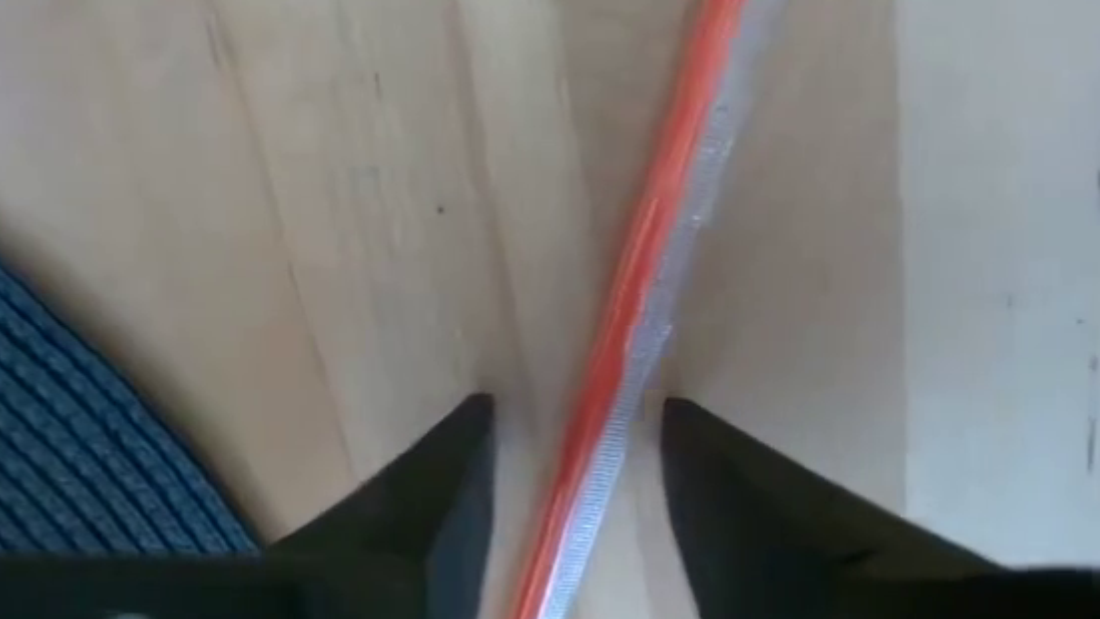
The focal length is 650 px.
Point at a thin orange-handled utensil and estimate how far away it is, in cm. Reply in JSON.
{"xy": [647, 274], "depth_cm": 10.3}
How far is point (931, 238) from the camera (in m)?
0.103
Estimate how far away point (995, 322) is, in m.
0.107
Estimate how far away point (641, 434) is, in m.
0.110
